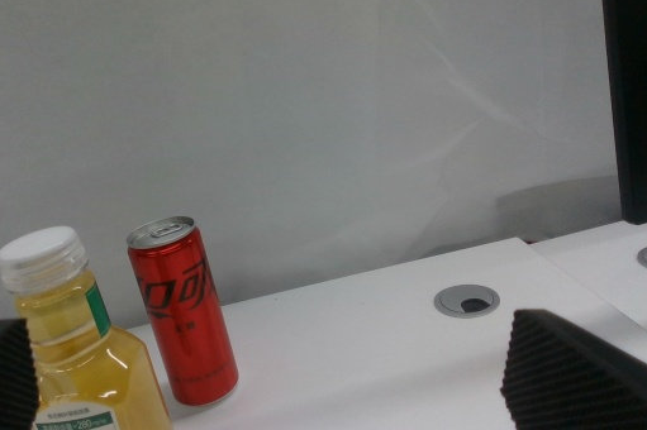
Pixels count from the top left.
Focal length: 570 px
1. fingertips—the yellow bottle distance? In centimetres, please. Roughly is fine. Answer in JSON.
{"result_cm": 20}
2. Estimate how far the can sits to the left or right of the gripper tips. In centimetres, please. Roughly is fine. Answer in JSON. Count right as positive.
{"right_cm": -6}
3. The can — how far ahead of the fingertips along the approach axis? In centimetres, please. Roughly is fine. Answer in JSON.
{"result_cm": 28}
